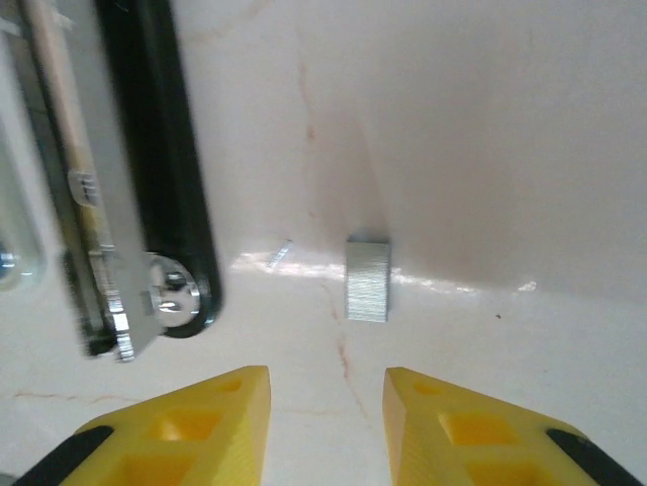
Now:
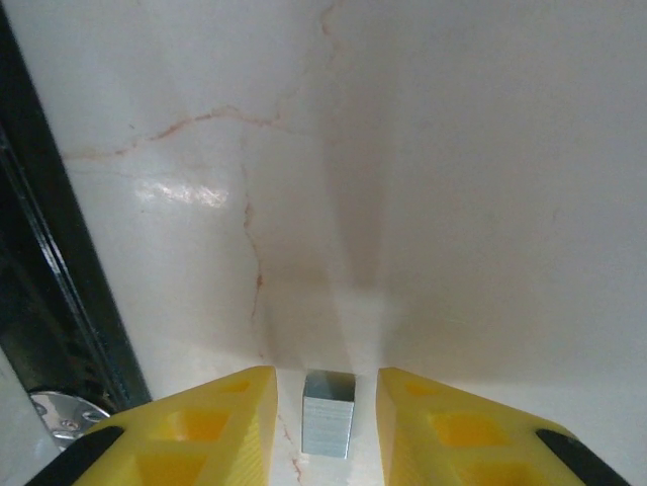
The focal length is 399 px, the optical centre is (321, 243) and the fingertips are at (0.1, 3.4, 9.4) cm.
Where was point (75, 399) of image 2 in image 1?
[170, 261]
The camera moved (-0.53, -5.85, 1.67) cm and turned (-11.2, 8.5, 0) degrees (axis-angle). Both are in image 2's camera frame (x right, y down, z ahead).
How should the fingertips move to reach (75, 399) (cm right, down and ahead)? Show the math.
Same point in image 1: (170, 261)
Lens distortion: small
Corrected for the turn = (170, 261) rotated by (11.2, -8.5, 0) degrees = (95, 181)
Disparity in y = 181 - 399 = -218 px
Pixels from centre = 181 - 243 = -62 px
Depth = (focal length × move down - pixels from centre × move ahead) / disparity = (399 × (-5.85) - (-62) × 1.67) / (-218) = (-2334.15 - (-103.54)) / (-218) = -2230.61 / (-218) = 10.2 cm
Right of the camera ≈ -6.4 cm
Down from the camera ≈ 4.1 cm
Offset = (right, down, depth) - fingertips = (-6.4, 4.1, 10.2) - (0.1, 3.4, 9.4) = (-6.5, 0.7, 0.8) cm
Would closing now pinch that exact spot? no
